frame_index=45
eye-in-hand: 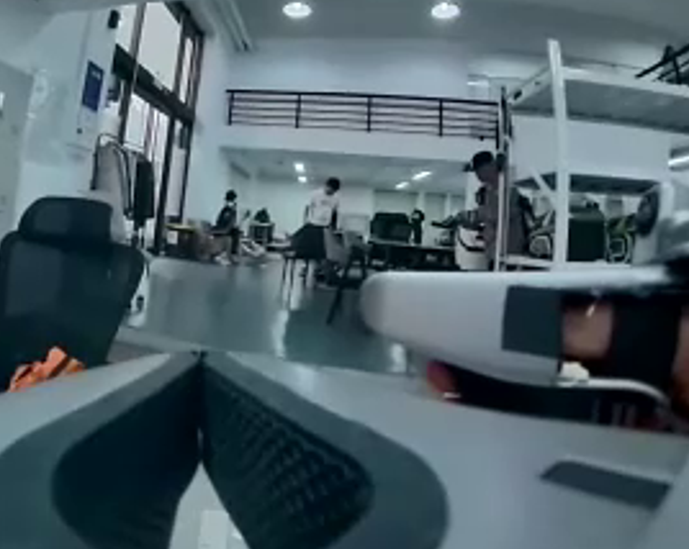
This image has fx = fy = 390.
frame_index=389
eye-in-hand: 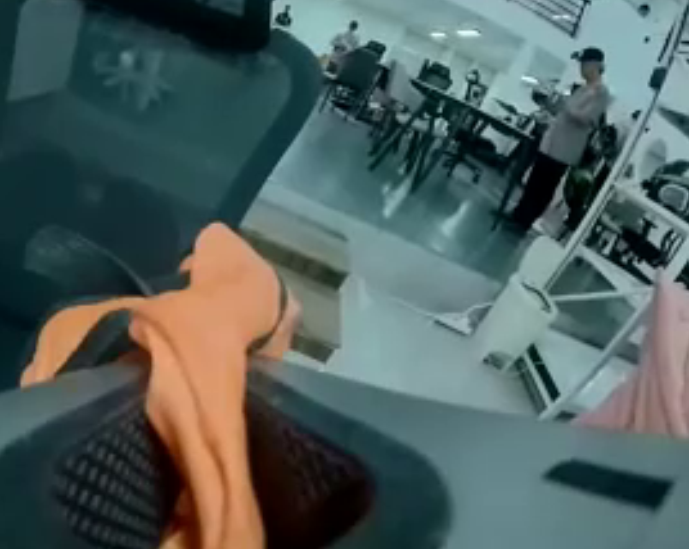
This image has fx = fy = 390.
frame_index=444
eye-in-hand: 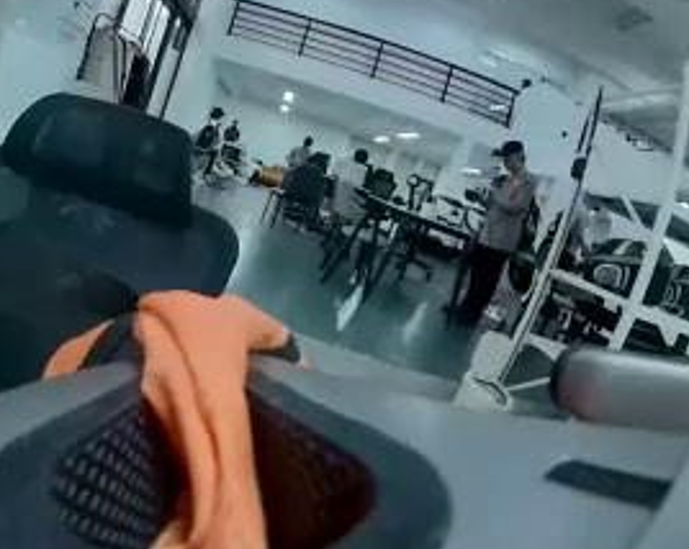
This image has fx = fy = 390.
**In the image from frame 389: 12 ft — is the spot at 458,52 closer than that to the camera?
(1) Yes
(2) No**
2

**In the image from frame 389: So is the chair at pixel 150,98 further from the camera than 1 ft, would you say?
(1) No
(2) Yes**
2

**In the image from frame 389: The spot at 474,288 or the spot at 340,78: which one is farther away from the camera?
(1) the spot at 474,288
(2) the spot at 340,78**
2

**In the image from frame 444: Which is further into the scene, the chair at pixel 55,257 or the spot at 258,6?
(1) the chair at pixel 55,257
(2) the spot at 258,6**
2

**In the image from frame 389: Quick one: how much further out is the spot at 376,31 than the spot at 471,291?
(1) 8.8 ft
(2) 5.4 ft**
1

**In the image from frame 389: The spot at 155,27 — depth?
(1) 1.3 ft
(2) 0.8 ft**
1

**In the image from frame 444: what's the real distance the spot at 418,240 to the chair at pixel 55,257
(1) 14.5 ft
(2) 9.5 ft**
1

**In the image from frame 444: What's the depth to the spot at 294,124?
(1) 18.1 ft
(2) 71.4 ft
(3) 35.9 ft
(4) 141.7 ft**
1

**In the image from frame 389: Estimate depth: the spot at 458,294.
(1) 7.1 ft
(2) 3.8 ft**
1

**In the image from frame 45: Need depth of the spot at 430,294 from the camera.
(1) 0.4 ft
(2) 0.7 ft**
1

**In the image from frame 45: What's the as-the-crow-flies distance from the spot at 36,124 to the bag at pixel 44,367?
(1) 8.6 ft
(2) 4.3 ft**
1

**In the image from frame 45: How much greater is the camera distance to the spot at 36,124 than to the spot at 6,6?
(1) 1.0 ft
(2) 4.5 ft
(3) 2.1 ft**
3

